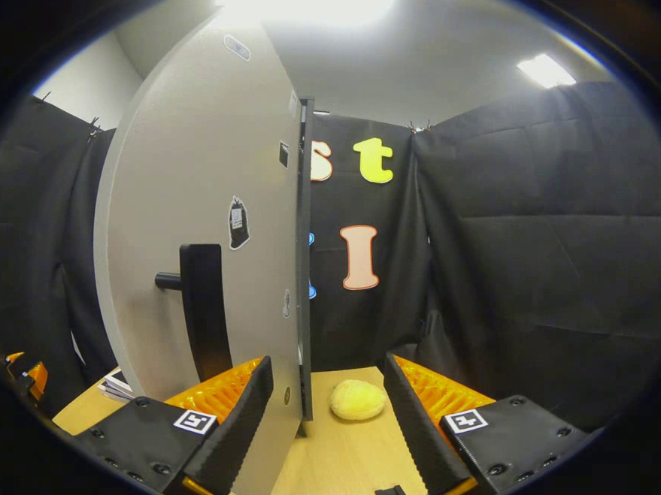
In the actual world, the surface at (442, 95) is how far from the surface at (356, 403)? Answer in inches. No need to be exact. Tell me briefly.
Approximately 78 in.
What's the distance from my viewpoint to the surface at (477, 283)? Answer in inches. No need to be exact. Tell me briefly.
30 in, roughly.
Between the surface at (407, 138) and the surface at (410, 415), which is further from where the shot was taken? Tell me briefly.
I think the surface at (407, 138).
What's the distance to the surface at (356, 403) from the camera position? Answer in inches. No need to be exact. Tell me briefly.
I'd estimate 21 in.
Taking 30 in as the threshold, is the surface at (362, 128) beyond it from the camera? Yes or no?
yes
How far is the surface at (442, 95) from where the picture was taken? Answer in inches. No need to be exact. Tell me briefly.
Around 48 in.
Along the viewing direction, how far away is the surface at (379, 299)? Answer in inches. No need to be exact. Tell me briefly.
Somewhere near 41 in.
